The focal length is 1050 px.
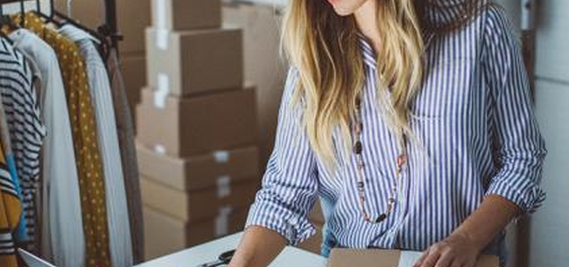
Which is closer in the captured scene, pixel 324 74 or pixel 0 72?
pixel 324 74

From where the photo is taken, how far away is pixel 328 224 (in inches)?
76.7

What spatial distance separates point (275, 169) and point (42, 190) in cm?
72

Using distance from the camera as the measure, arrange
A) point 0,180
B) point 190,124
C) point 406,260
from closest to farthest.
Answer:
point 406,260
point 0,180
point 190,124

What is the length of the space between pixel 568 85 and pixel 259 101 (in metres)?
1.27

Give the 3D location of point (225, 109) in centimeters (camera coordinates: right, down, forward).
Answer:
(-21, -8, 375)

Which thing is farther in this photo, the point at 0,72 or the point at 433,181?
the point at 0,72

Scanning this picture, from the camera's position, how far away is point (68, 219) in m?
2.37

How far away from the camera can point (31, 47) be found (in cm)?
238

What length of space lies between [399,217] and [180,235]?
205cm

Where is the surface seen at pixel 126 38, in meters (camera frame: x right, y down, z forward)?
(-0.62, -0.37, 4.08)

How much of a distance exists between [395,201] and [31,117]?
91 centimetres

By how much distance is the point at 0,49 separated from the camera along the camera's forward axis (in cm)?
230

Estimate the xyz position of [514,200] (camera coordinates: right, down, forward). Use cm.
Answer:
(38, 11, 172)

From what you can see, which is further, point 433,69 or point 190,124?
point 190,124

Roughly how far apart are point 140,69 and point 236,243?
80.4 inches

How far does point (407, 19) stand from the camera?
1.74 m

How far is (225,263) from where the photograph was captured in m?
2.03

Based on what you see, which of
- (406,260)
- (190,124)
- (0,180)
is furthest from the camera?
(190,124)

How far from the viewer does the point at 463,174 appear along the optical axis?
1772 mm

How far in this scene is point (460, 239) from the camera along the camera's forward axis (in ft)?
5.46

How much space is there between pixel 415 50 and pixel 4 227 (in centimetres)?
102

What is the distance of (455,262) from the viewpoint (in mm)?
1616
